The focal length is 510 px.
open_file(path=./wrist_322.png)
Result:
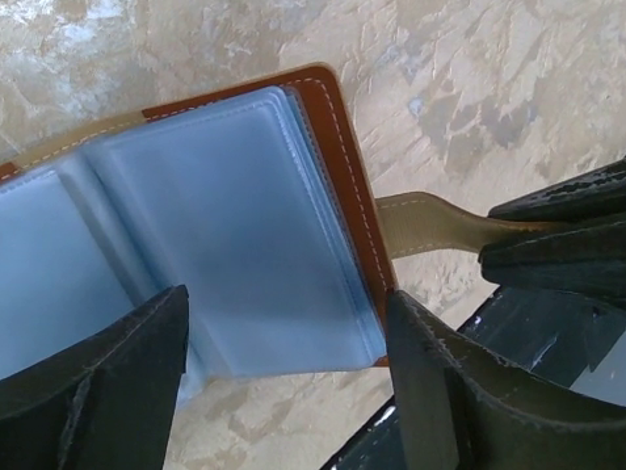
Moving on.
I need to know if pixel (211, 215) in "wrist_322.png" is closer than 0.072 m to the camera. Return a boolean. False
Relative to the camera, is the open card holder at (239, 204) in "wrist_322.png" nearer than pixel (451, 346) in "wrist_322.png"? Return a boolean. False
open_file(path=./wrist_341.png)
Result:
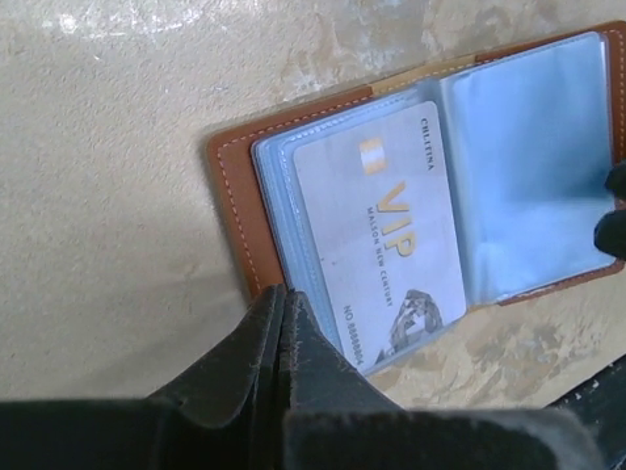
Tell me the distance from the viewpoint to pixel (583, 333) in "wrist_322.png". 0.341 m
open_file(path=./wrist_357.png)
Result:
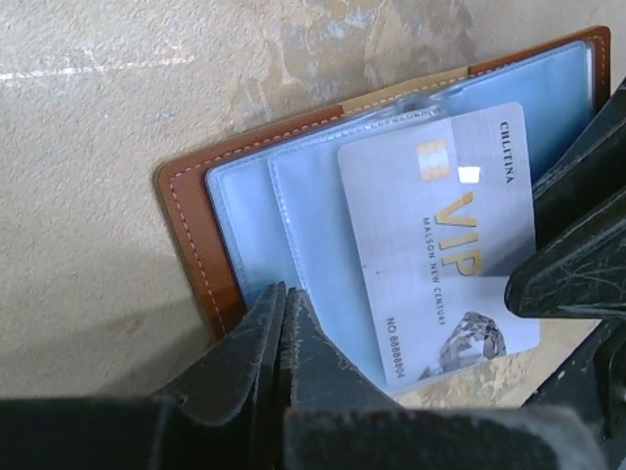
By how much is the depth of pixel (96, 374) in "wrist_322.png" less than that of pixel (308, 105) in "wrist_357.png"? 0.074 m
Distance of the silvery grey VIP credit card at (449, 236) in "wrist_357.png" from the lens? 0.150 m
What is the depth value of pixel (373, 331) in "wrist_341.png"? 0.181 m
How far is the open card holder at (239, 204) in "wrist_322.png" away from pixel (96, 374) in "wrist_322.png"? 0.066 m
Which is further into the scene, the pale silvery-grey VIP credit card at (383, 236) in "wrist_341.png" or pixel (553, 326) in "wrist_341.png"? Pixel (553, 326) in "wrist_341.png"
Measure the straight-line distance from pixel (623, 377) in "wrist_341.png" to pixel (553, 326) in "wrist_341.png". 0.079 m
